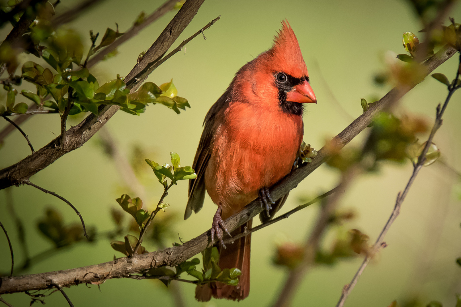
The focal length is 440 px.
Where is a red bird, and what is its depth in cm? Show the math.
Pixel: (250, 147)
Endpoints: (206, 298), (287, 23)
Apparent size = √((287 − 206)² + (298 − 23)²) = 287 px
Actual size ≈ 22.8 cm
Distance = focal length × actual size / apparent size = 440 × 22.8 / 287 = 35.0 cm
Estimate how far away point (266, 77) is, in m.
0.36
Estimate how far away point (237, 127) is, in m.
0.34
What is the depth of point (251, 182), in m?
0.34
